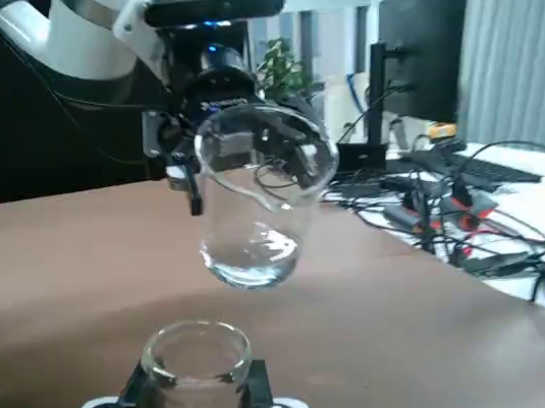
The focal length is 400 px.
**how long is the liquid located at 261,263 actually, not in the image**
3.0 inches

